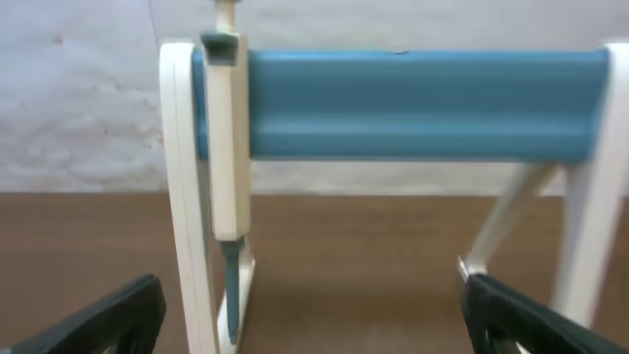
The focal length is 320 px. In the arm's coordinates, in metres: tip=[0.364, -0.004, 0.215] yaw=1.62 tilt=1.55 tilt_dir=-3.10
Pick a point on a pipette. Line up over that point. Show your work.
Pipette: at (226, 147)
Going straight down, the gripper lands: below the picture
Gap right in the picture ≈ -0.056 m
Gap up in the picture ≈ 0.110 m
Picture right, in the arm's axes = (cos(yaw), sin(yaw)) = (cos(1.62), sin(1.62)) = (-0.049, 0.999)
Picture up, in the arm's axes = (-sin(yaw), cos(yaw)) = (-0.999, -0.049)
Move = gap right · picture right + gap up · picture up = -0.056 · (-0.049, 0.999) + 0.110 · (-0.999, -0.049) = (-0.107, -0.061) m
New position = tip + move = (0.364, -0.004) + (-0.107, -0.061) = (0.257, -0.065) m
Distance to move = √((-0.107)² + (-0.061)²) = 0.123 m
Lined up before the move (within 0.02 m)? 0.123 ≥ 0.02, so no
